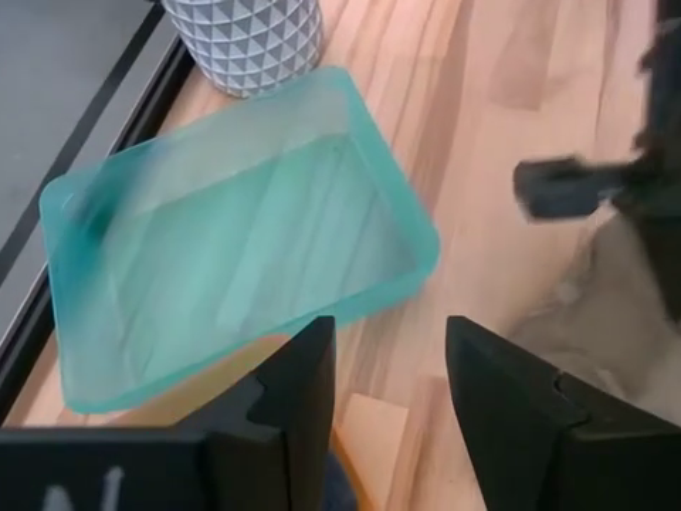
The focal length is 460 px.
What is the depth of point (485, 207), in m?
0.363
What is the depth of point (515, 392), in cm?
6.9
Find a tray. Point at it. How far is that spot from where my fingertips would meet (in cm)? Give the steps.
Where the fingertips would meet: pixel (394, 340), depth ≈ 11.0 cm
Tray: pixel (234, 256), depth ≈ 37.5 cm
Ahead = object depth - fingertip depth = 37.5 - 11.0 = 26.5 cm
Right of the fingertips ≈ -10.5 cm
Down from the fingertips ≈ -2.3 cm
Total distance = √(ahead² + right² + down²) = √(26.5² + (-10.5)² + (-2.3)²) = 28.6 cm
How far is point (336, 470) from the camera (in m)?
0.295
